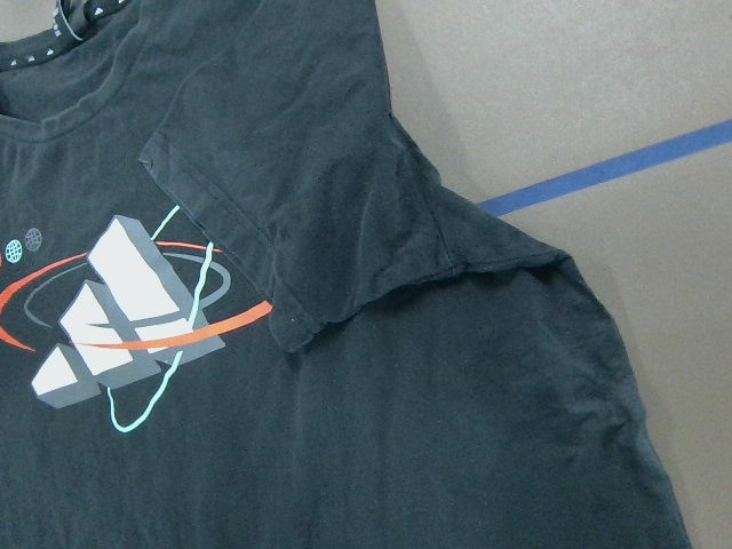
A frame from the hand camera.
camera-nearest of point (33, 387) and point (579, 443) - point (579, 443)
distance from camera to point (248, 523) - 303mm
point (32, 18) depth estimate - 429mm
range point (406, 29) to point (32, 18) - 328mm
viewer distance to point (406, 29) - 305mm
point (33, 387) ↔ point (317, 48) distance - 310mm
camera depth of point (289, 138) - 313mm
